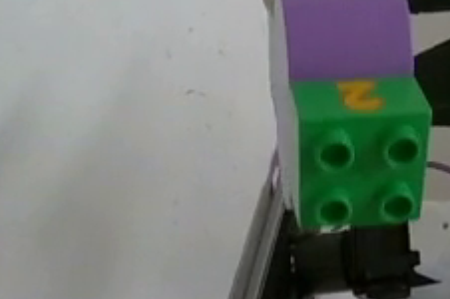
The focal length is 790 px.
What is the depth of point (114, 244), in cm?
51.3
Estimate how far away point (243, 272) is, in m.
0.70
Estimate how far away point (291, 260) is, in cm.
77.5
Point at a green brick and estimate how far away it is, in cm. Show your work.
Pixel: (359, 128)
Opposite edges: (360, 79), (367, 225)
Size in pixels = √((367 - 360)² + (225 - 79)²) = 146 px
True size ≈ 3.5 cm
Depth = focal length × true size / size in pixels = 790 × 3.5 / 146 = 18.9 cm
